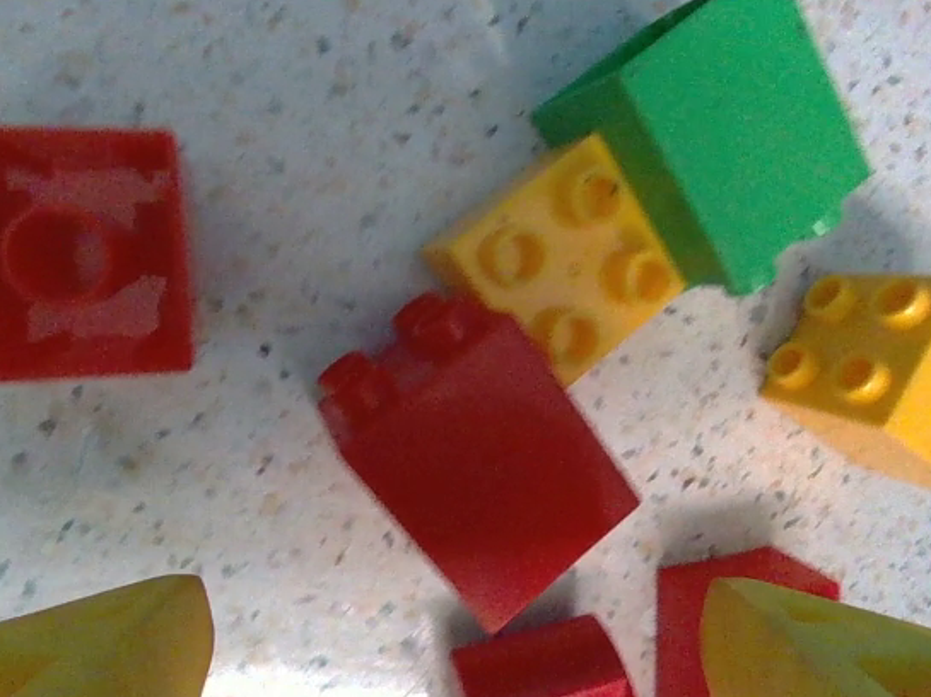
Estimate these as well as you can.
<question>What horizontal direction in the frame should the big green brick near column 714, row 106 be shifted so that it lines up with the gripper? Return JSON.</question>
<answer>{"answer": "left"}</answer>
<question>Can you tell me whether the gripper should move up or down in the image to get away from the small red plastic brick near column 46, row 233? Return JSON.</question>
<answer>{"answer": "down"}</answer>
<question>Alignment check: must the small red plastic brick near column 46, row 233 move left or right in the picture to be in line with the fixed gripper? Return JSON.</question>
<answer>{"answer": "right"}</answer>
<question>Which horizontal direction in the frame should the gripper slide to line up with the square yellow brick near column 882, row 369? Return JSON.</question>
<answer>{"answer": "right"}</answer>
<question>Is advancing the gripper 0.093 meters too little to take its fingertips up to the big green brick near column 714, row 106? Return JSON.</question>
<answer>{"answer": false}</answer>
<question>Relative to the photo, should the square yellow brick near column 882, row 369 be pushed down or up so it arrives at the small red plastic brick near column 46, row 233? Return JSON.</question>
<answer>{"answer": "up"}</answer>
